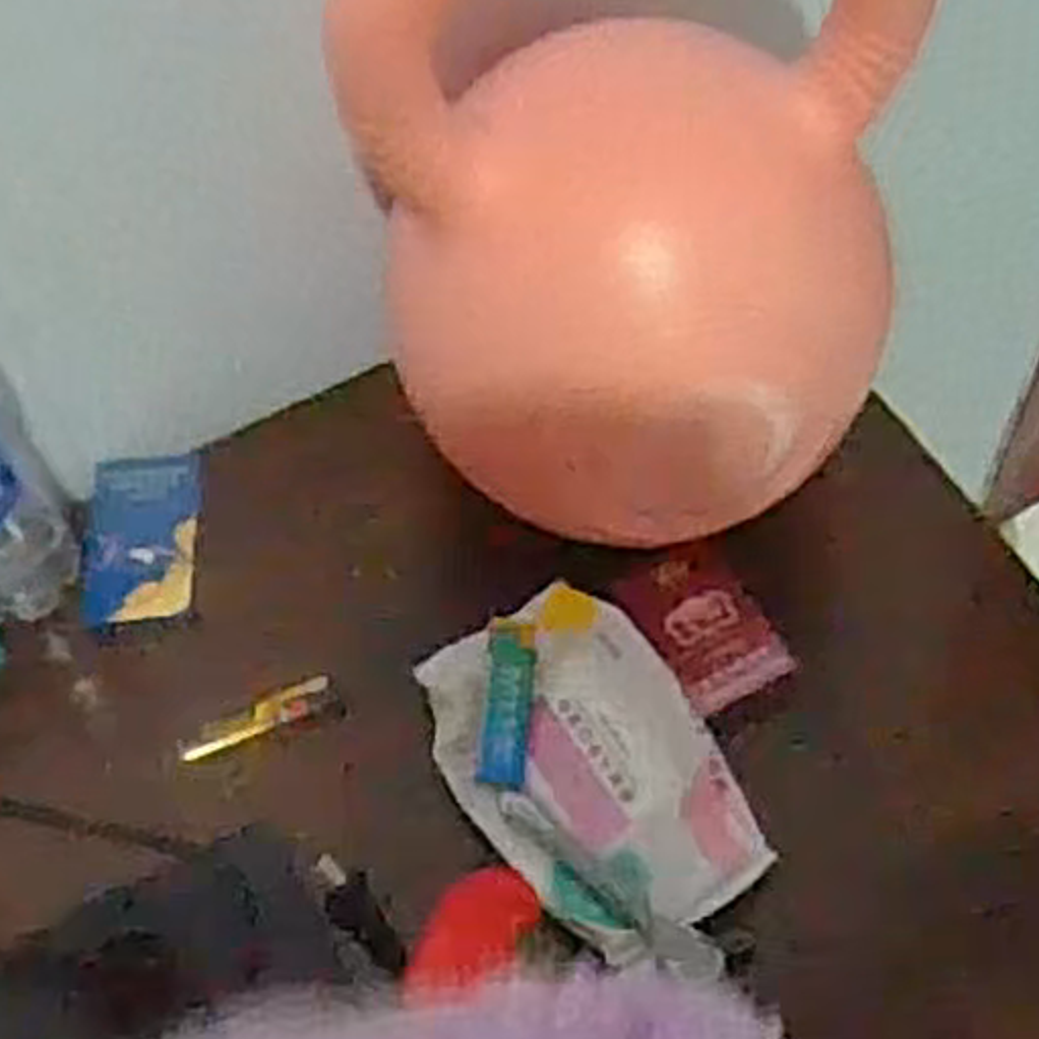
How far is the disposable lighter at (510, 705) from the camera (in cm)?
71.1
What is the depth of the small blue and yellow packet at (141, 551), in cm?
78.2
